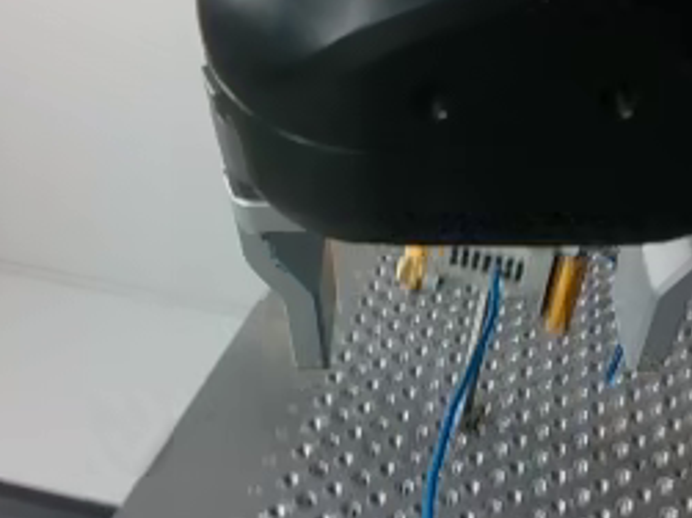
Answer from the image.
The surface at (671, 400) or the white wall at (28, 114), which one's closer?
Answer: The closer one is the surface at (671, 400).
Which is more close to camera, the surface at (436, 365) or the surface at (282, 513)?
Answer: The surface at (282, 513) is closer.
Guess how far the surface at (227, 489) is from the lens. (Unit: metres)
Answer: Its depth is about 0.369 m.
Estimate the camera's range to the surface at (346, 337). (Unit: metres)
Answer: 0.480 m or so.
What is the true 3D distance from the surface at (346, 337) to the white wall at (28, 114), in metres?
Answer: Roughly 1.302 m in a straight line.
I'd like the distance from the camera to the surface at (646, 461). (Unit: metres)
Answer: It's 0.404 m away.
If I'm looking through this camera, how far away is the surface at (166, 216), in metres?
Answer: Looks like 1.655 m.
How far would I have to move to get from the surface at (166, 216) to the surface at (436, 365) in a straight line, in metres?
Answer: Best guess: 1.260 m.
